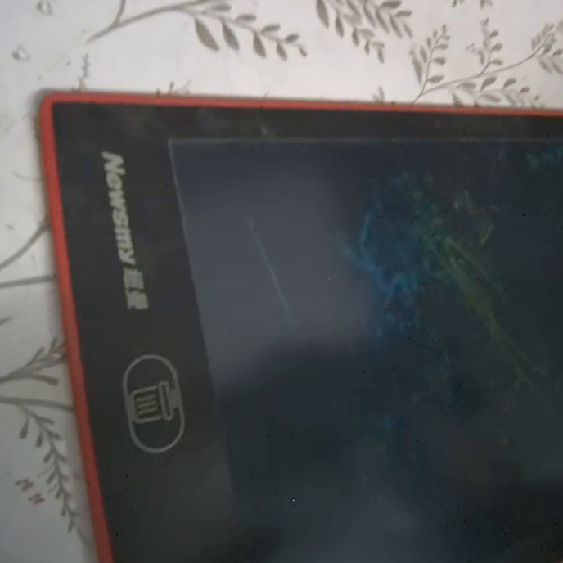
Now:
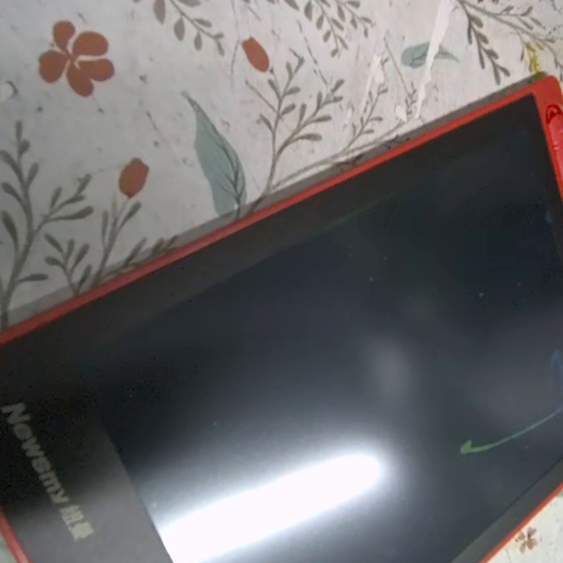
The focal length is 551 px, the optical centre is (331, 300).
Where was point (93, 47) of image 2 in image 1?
out of view
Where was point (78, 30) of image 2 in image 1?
out of view
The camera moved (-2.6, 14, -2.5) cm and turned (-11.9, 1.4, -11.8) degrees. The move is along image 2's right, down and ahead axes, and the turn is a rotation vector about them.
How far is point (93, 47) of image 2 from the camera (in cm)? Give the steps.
Same point in image 1: out of view, so can't triangulate
Depth ≈ 13.7 cm
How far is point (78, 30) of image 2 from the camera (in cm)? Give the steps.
Same point in image 1: out of view, so can't triangulate
Depth ≈ 13.5 cm
